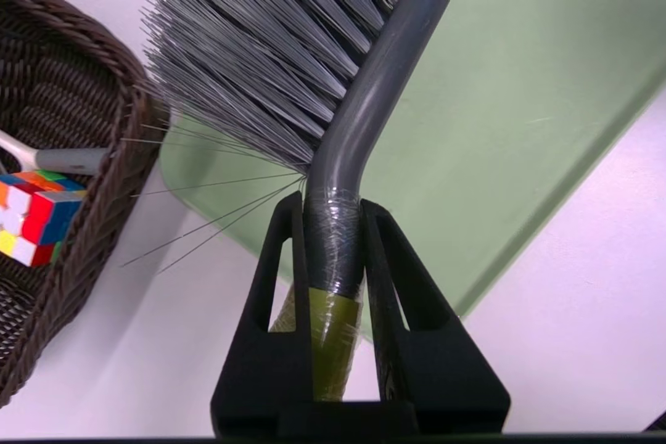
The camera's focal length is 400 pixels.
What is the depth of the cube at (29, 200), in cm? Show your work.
Physical size: about 7.2 cm
Edge pixels: (4, 254), (44, 171)
Size in the image = sqrt((44 - 4)^2 + (254 - 171)^2) = 92 px
Distance = focal length * physical size / size in the image = 400 * 7.2 / 92 = 31.3 cm
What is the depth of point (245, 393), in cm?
7.2
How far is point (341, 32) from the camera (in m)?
0.120
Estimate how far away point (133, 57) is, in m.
0.228
